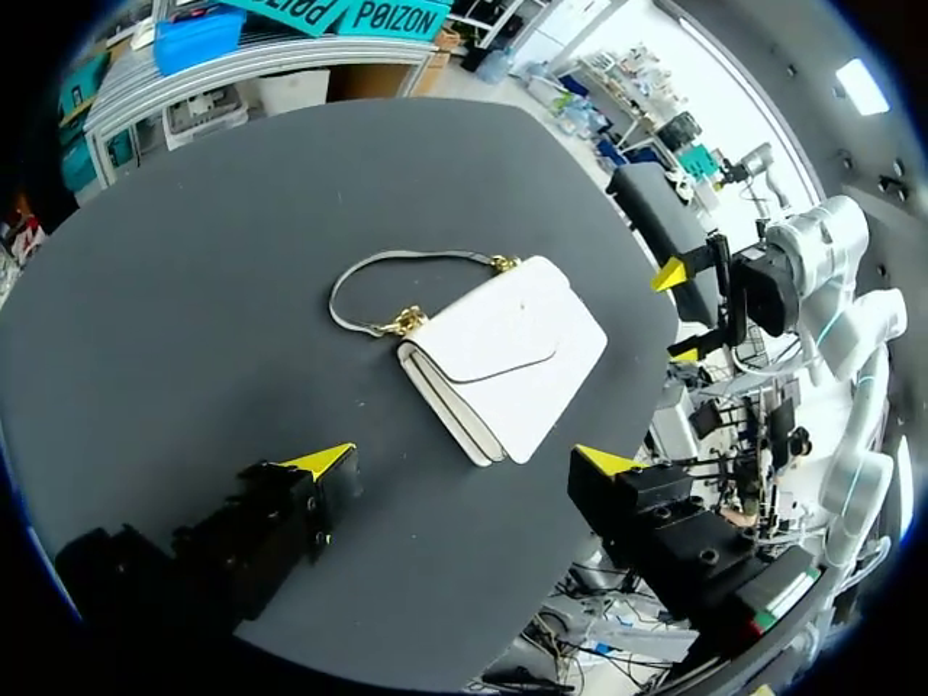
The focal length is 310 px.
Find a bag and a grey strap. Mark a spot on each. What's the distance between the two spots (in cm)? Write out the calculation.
Bag: pixel (500, 361), depth ~ 25.5 cm
Grey strap: pixel (374, 329), depth ~ 26.7 cm
Difference across the image ~ 11.4 cm
Depth difference = 26.7 - 25.5 = 1.2 cm
Straight-line distance = sqrt(difference across the image**2 + depth difference**2) = sqrt(11.4**2 + 1.2**2) = 11.5 cm
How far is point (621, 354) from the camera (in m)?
0.446
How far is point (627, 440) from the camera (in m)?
0.397
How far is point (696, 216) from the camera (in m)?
1.589
